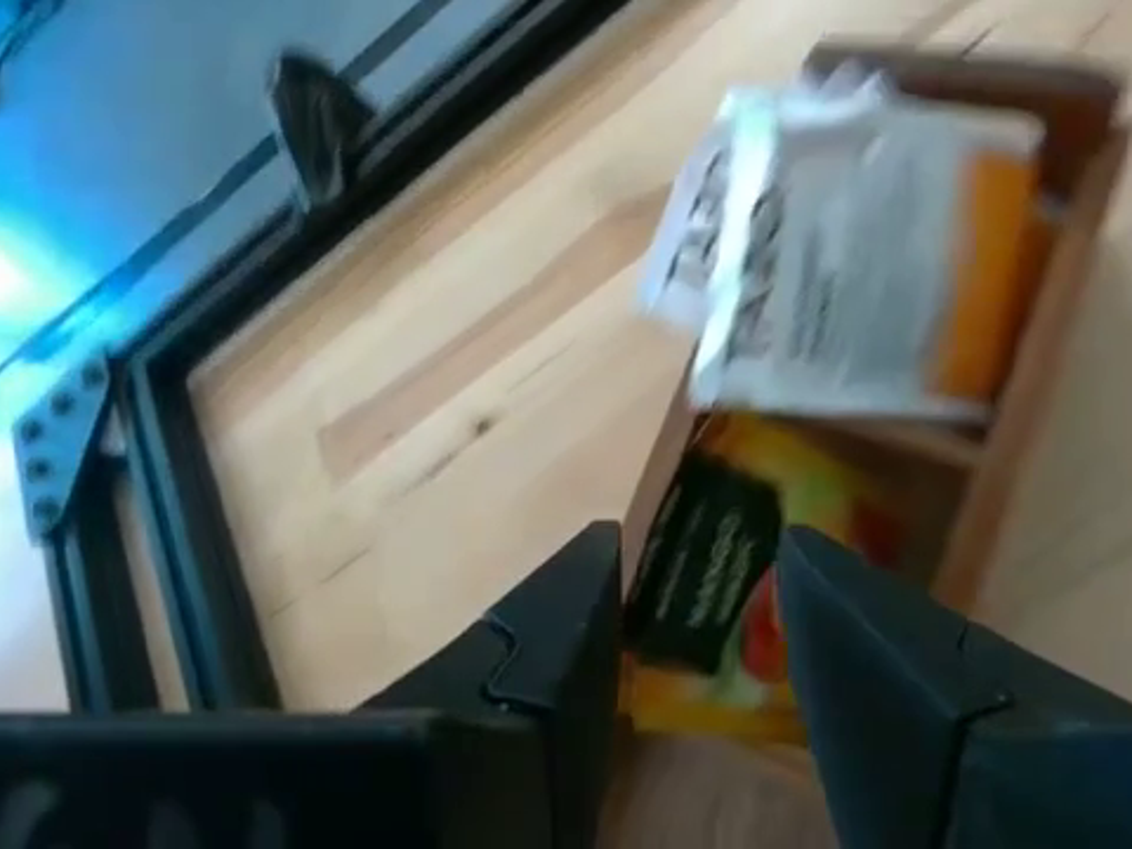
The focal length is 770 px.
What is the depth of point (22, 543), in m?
0.342
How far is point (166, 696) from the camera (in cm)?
28.8
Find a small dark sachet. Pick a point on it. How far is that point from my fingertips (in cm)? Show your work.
Where the fingertips would meet: at (712, 564), depth ≈ 11.0 cm
Small dark sachet: at (701, 567), depth ≈ 16.2 cm
Ahead = object depth − fingertip depth = 16.2 − 11.0 = 5.2 cm
Right of the fingertips ≈ 0.3 cm
Down from the fingertips ≈ 1.0 cm
Distance = √(ahead² + right² + down²) = √(5.2² + 0.3² + 1.0²) = 5.3 cm
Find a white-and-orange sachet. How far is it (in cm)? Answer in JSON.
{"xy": [850, 246], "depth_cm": 15.5}
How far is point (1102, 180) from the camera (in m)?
0.164
